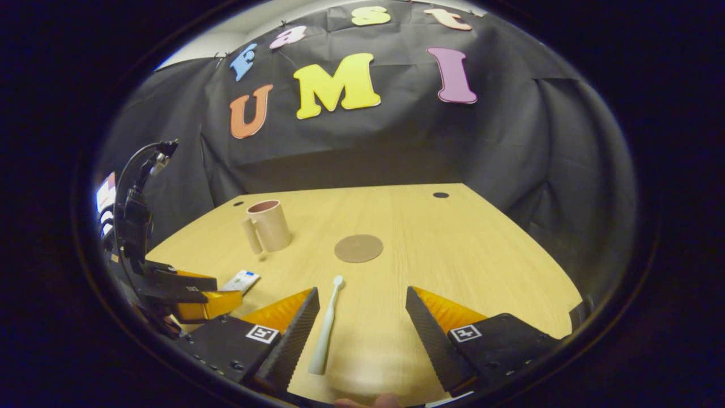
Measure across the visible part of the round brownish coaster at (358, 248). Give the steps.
Real size ~ 9.3 cm
Opposite edges: (334, 248), (382, 248)
Size in pixels = 382 - 334 = 48 px
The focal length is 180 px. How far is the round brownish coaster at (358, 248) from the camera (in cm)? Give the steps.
Depth = focal length * real size / size in pixels = 180 * 9.3 / 48 = 34.9 cm
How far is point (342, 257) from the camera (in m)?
0.313
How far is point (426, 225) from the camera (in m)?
0.393
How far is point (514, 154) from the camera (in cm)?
49.8
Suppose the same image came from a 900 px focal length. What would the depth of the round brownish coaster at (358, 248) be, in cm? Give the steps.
Depth = focal length * real size / size in pixels = 900 * 9.3 / 48 = 174.4 cm
